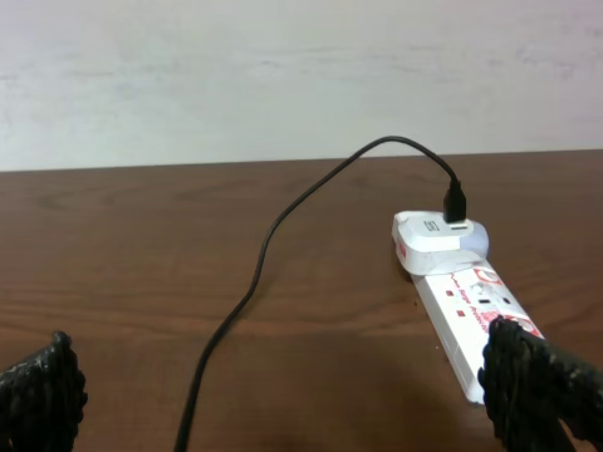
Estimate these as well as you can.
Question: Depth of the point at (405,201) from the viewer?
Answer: Roughly 503mm

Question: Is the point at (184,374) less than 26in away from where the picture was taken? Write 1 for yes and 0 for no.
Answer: 1

